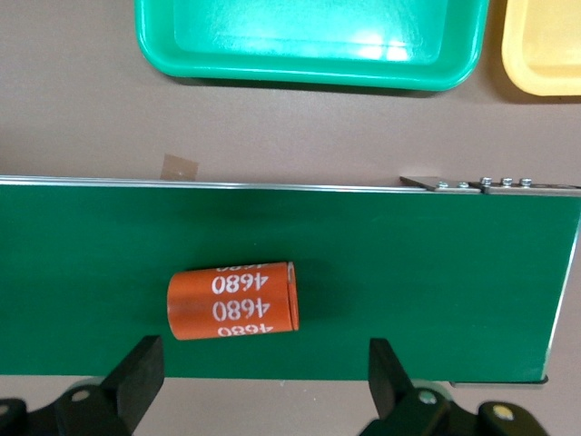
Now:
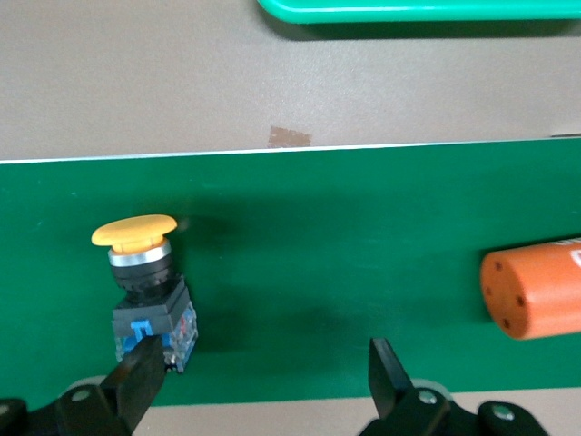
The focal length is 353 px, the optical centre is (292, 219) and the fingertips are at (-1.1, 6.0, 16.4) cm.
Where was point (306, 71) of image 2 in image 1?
[193, 111]
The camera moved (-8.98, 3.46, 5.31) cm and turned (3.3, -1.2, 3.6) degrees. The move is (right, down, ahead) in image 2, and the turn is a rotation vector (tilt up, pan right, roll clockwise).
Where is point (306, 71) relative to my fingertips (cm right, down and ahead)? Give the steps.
In image 1: (193, 111)
Lens distortion: small
With the camera's turn undone = (193, 111) rotated by (-3.3, 1.2, -3.6) degrees = (197, 139)
Shift in x = 197 - 306 = -109 px
Pixels from centre = 197 - 292 = -95 px
Depth = (focal length × move right - pixels from centre × move ahead) / shift = (353 × (-8.98) - (-95) × 5.31) / (-109) = (-3169.94 - (-504.45)) / (-109) = -2665.49 / (-109) = 24.5 cm
Right of the camera = (x - centre x) × depth / focal length = (306 - 292) × 24.5 / 353 = 1.0 cm
Down from the camera = (y - centre y) × depth / focal length = (71 - 219) × 24.5 / 353 = -10.3 cm
From the fingertips = (right, down, depth) - fingertips = (1.0, -10.3, 24.5) - (-1.1, 6.0, 16.4) = (2.1, -16.3, 8.1) cm
Is that point where the fingertips would close? no
